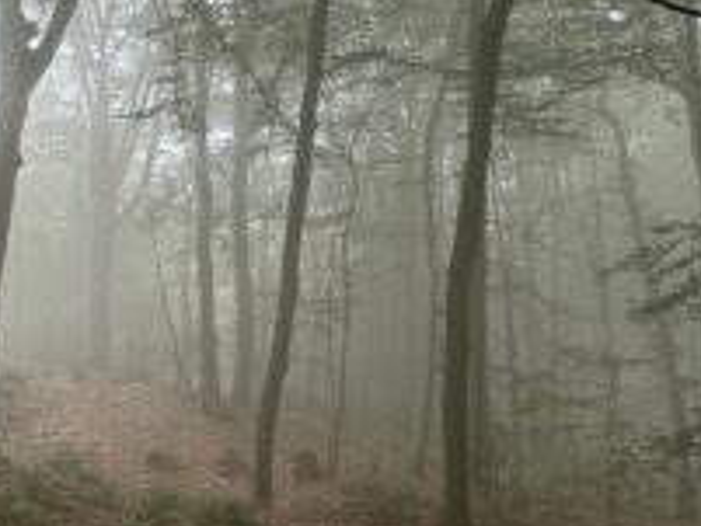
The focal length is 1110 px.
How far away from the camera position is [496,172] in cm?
2844

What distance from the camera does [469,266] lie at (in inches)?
504

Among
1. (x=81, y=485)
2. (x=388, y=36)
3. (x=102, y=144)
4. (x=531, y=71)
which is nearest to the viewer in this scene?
(x=81, y=485)

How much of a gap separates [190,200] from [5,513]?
65.1 ft

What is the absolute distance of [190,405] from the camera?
23.2 meters

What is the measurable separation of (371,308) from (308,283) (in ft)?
13.6

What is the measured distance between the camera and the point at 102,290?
30.8 metres

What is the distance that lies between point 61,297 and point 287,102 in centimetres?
1739

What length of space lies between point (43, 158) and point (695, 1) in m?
24.3

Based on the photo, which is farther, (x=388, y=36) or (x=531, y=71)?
(x=388, y=36)

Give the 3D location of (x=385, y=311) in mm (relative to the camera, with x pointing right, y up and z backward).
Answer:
(818, -1353, -33829)

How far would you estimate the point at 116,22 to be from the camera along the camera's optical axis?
1127 inches

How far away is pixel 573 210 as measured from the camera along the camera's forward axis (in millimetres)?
34252

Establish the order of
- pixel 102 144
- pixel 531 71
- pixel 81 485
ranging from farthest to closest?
pixel 102 144
pixel 531 71
pixel 81 485

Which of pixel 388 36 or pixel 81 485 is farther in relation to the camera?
pixel 388 36

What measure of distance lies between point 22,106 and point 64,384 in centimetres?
1078

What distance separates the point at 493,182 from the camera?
28.2 meters

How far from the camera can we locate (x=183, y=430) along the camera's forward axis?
2051 cm

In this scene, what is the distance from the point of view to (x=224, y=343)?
39.9 metres

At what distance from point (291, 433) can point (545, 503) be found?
19.2 feet

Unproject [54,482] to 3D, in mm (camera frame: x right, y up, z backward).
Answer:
(-3603, -2658, -13352)

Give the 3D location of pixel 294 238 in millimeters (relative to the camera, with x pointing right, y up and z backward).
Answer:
(-737, 316, -13882)
